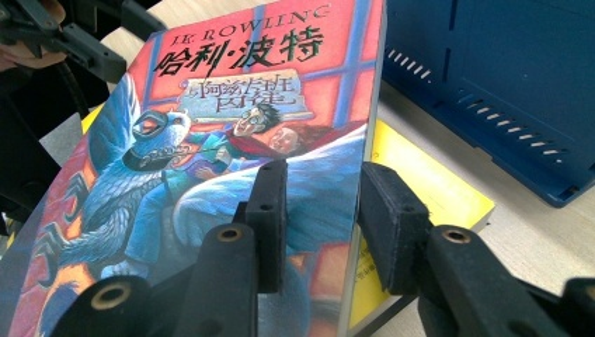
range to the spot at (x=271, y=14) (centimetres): 18.2
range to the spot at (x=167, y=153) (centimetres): 15.3
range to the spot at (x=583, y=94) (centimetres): 11.6
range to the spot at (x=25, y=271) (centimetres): 13.8
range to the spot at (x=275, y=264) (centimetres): 7.5
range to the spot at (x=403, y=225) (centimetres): 7.3
